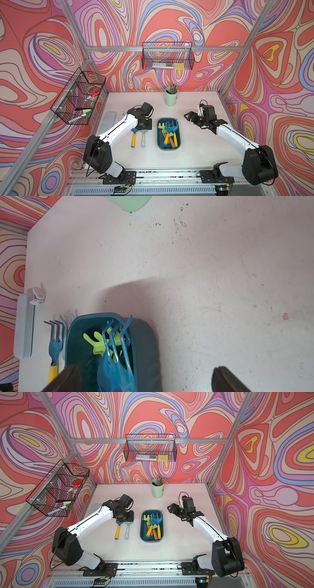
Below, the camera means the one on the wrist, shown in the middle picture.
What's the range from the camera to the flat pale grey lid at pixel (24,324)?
The camera is 52.9 centimetres from the flat pale grey lid at pixel (24,324).
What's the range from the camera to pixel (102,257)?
The camera is 35.1 centimetres from pixel (102,257).
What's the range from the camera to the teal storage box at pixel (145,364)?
The camera is 20.9 centimetres from the teal storage box at pixel (145,364).
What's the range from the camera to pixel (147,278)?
The camera is 27.3 centimetres from pixel (147,278).
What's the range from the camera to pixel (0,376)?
The camera is 60.4 centimetres from pixel (0,376).
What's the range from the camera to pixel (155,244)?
The camera is 26.9 centimetres from pixel (155,244).
